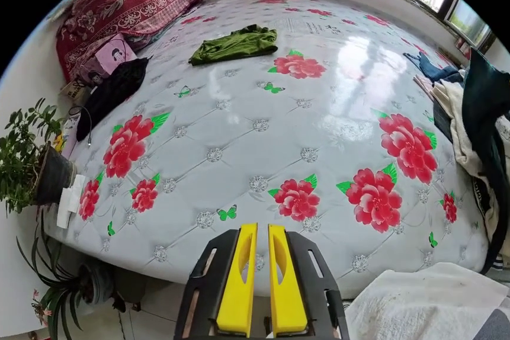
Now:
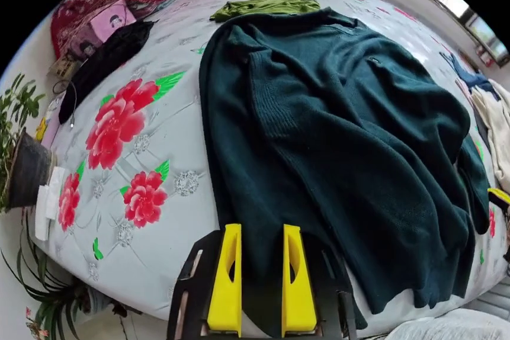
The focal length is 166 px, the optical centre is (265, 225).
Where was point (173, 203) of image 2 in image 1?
[162, 197]
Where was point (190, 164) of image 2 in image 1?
[172, 175]
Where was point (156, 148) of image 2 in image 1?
[152, 165]
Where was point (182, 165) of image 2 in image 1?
[167, 175]
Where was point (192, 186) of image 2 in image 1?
[172, 187]
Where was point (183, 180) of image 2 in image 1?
[167, 184]
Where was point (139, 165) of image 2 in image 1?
[142, 176]
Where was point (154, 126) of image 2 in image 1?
[151, 151]
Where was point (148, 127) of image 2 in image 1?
[147, 152]
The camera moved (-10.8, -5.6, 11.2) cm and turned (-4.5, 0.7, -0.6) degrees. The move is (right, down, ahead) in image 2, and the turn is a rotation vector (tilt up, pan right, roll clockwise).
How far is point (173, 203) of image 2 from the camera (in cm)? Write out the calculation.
Same point in image 1: (162, 197)
Lens distortion: too large to triangulate
Depth by eye ≈ 18.2 cm
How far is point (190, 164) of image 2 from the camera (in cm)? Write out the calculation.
Same point in image 1: (172, 175)
Lens distortion: too large to triangulate
Depth by eye ≈ 18.5 cm
